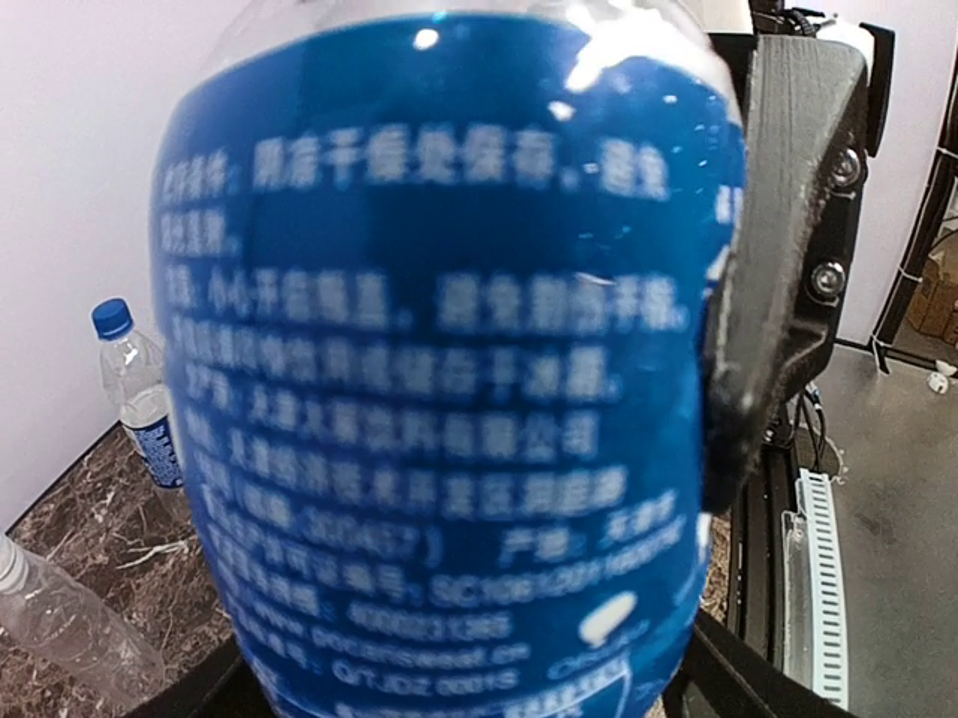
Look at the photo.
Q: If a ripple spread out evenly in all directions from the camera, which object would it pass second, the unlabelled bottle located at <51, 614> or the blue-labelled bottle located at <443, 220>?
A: The unlabelled bottle
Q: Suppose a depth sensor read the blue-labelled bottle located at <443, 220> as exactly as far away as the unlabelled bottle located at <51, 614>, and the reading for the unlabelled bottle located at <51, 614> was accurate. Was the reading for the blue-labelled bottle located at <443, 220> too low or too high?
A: Too high
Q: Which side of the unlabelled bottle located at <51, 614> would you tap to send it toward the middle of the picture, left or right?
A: Left
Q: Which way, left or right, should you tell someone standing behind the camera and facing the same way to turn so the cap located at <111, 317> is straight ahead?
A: Left
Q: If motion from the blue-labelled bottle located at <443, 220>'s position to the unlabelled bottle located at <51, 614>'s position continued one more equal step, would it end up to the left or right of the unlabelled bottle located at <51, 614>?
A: Left
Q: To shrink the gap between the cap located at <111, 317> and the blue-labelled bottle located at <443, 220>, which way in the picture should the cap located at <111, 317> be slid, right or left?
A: Right
